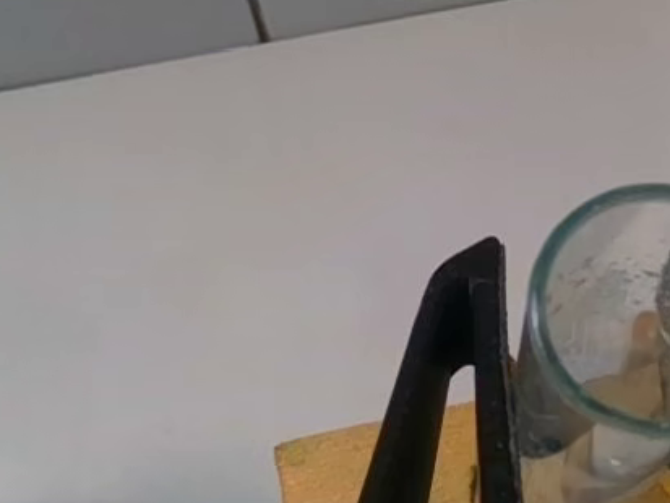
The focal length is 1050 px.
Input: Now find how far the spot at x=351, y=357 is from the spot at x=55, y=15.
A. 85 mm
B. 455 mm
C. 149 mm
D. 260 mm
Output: C
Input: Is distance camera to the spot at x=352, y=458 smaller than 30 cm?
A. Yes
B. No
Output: A
